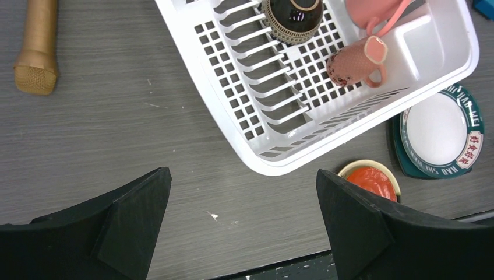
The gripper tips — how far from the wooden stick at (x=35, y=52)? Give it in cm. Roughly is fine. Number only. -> 37
